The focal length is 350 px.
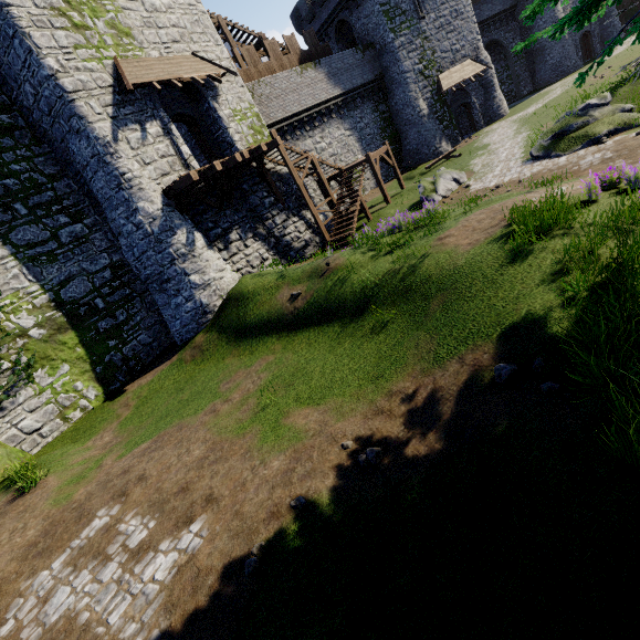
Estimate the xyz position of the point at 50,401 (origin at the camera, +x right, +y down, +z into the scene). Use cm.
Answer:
(-992, 301, 1347)

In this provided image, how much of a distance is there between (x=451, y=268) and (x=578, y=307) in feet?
11.7

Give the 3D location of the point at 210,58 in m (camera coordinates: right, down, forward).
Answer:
(-5.46, -13.15, 17.68)

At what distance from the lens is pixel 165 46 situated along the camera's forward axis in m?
15.8

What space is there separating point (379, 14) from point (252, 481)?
3383 cm

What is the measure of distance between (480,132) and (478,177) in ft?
56.6

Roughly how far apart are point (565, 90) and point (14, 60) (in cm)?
3607

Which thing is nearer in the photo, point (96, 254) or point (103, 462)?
point (103, 462)

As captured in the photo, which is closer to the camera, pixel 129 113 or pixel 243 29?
pixel 129 113

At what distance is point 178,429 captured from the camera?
10162 mm

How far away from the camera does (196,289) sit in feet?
48.8

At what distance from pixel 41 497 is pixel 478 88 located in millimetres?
40206

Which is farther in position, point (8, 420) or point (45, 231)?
point (45, 231)

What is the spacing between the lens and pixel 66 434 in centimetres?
1337

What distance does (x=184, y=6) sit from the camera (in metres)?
16.9

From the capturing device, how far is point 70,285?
47.4 ft

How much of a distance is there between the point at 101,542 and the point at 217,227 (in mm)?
13281

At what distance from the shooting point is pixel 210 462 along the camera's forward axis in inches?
310

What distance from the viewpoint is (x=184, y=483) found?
7581 mm

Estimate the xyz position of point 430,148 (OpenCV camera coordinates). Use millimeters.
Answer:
(9587, -14796, 29916)

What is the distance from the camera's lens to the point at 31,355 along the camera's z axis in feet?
43.2

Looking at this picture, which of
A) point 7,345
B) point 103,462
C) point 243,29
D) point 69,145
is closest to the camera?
point 103,462

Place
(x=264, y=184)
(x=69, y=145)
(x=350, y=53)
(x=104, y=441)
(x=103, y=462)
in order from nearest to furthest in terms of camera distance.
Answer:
(x=103, y=462)
(x=104, y=441)
(x=69, y=145)
(x=264, y=184)
(x=350, y=53)
